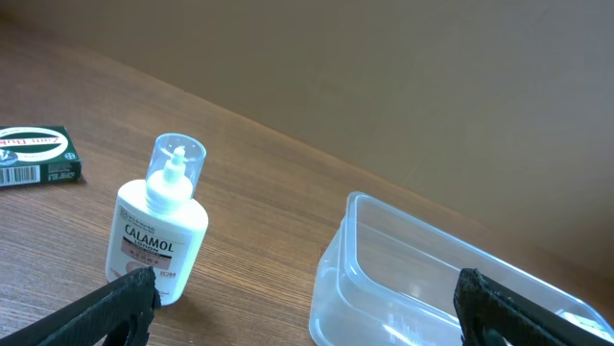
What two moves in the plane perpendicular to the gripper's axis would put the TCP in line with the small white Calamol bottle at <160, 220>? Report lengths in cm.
left 9.2cm, down 4.0cm
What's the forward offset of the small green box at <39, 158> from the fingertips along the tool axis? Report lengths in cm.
roughly 18.3cm
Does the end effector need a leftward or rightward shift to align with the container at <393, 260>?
right
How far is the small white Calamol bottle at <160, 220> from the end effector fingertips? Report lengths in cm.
roughly 13.5cm
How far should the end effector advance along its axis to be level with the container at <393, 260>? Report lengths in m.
roughly 0.213m
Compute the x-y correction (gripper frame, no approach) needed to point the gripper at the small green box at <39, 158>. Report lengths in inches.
left 9.5in, down 1.5in
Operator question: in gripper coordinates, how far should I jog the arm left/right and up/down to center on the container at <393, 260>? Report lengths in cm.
right 10.1cm, down 18.1cm
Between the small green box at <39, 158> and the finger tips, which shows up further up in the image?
the small green box at <39, 158>
